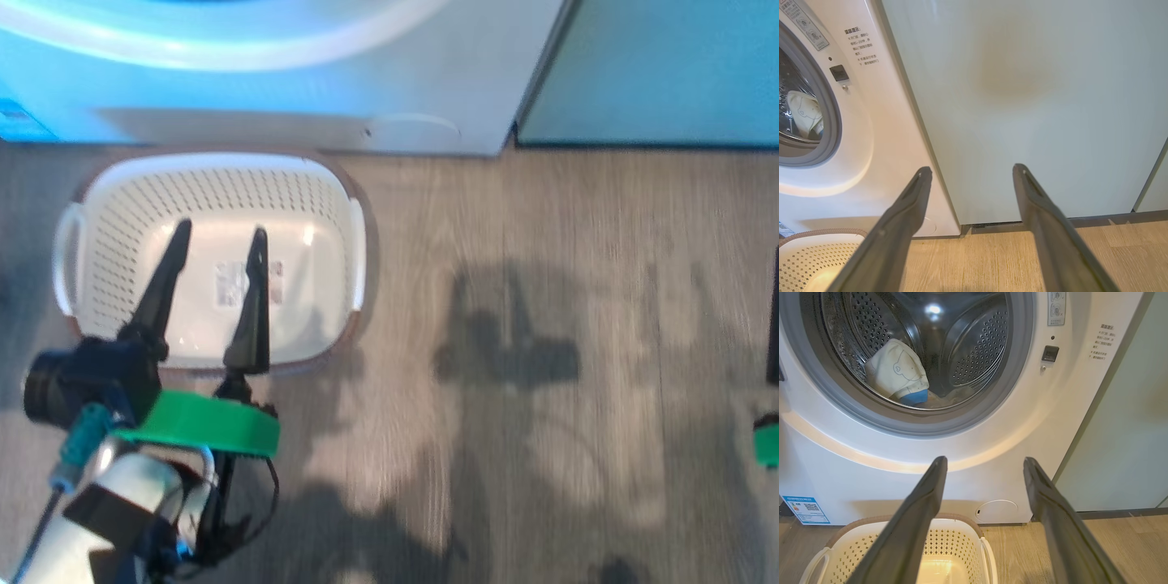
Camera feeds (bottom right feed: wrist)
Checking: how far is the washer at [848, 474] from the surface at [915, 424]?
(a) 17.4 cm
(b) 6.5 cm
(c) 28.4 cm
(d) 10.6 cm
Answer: a
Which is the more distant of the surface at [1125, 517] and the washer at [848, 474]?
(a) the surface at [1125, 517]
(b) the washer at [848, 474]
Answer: a
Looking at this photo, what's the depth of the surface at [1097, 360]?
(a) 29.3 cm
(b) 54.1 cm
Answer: a
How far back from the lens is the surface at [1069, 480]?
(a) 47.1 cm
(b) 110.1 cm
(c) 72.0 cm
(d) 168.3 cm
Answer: a
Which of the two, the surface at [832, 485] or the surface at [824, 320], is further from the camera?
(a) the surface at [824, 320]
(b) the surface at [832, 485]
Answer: b
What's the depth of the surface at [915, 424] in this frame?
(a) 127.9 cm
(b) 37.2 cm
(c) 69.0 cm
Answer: b
